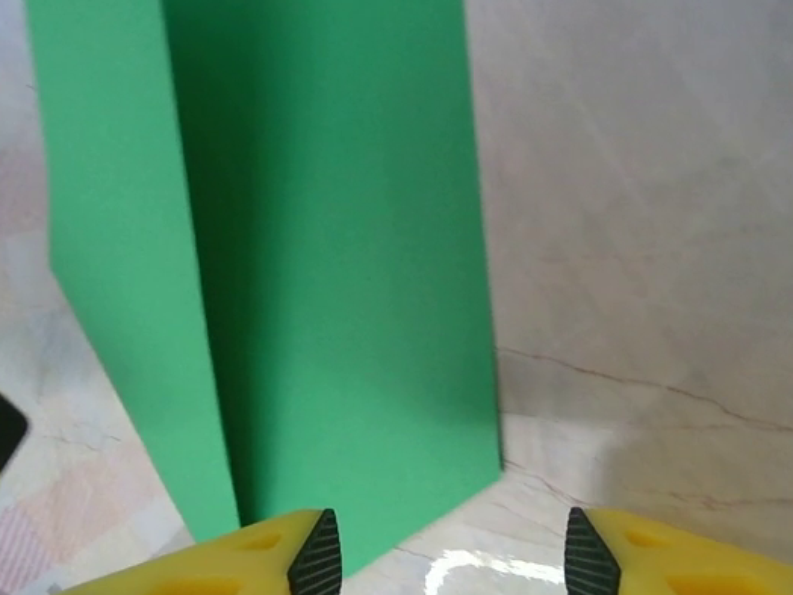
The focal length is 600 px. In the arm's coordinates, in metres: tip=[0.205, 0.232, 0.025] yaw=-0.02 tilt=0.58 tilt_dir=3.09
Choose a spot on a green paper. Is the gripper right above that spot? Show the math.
Green paper: pixel (320, 84)
Where the gripper would land: (504, 476)
Gap right in the picture ≈ -0.033 m
Gap up in the picture ≈ 0.065 m
Picture right, in the arm's axes = (cos(yaw), sin(yaw)) = (cos(-0.02), sin(-0.02)) = (1.000, -0.020)
Picture up, in the arm's axes = (-sin(yaw), cos(yaw)) = (0.020, 1.000)
Move = gap right × picture right + gap up × picture up = -0.033 × (1.000, -0.020) + 0.065 × (0.020, 1.000) = (-0.032, 0.066) m
Target = tip + move = (0.205, 0.232) + (-0.032, 0.066) = (0.173, 0.298) m
Length of the move = √((-0.032)² + 0.066²) = 0.073 m
Lined up (within 0.02 m)? 0.073 ≥ 0.02, so no
